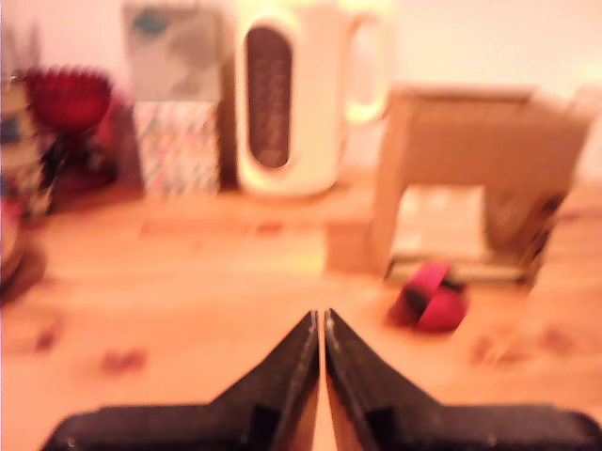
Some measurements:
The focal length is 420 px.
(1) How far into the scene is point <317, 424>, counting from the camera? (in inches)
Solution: roughly 11.4 inches
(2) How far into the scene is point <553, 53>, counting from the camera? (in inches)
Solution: roughly 27.2 inches
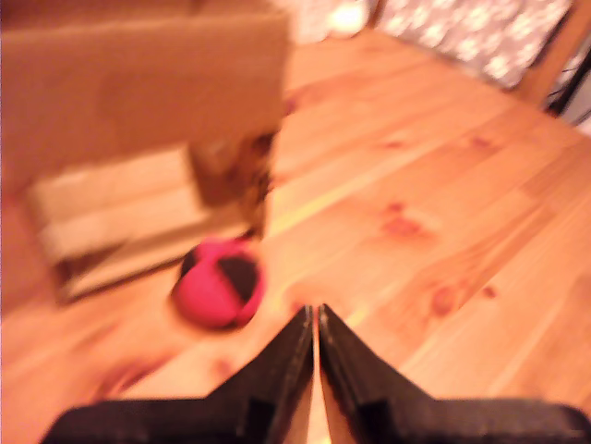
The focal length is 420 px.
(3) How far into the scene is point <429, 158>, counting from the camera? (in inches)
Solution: roughly 17.9 inches
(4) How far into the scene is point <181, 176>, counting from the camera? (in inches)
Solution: roughly 12.7 inches
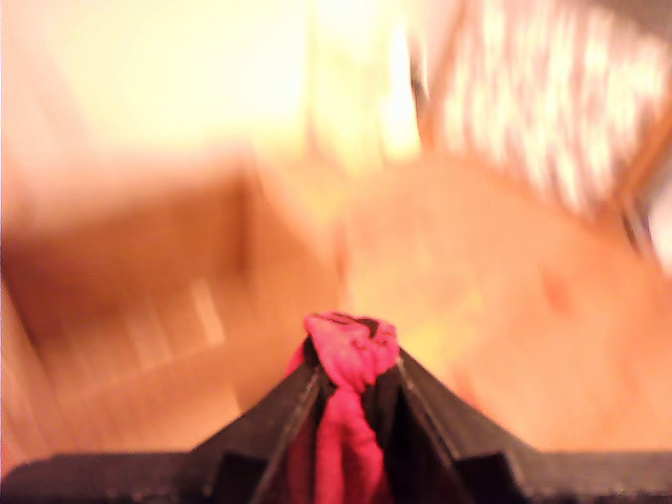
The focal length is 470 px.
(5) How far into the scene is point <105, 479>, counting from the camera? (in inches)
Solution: roughly 2.2 inches
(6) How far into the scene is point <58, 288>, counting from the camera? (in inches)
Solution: roughly 10.8 inches
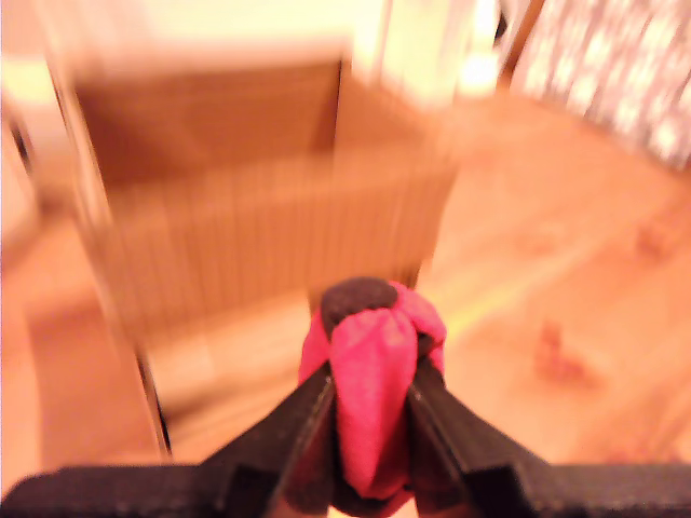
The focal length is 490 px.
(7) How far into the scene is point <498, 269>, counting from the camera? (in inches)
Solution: roughly 16.5 inches
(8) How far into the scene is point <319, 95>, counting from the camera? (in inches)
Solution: roughly 10.9 inches
